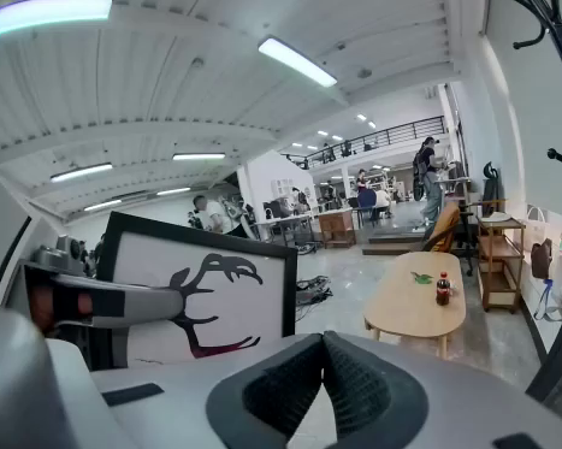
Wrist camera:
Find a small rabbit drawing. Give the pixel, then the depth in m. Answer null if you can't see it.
null
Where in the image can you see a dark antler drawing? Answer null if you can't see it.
(x=188, y=308)
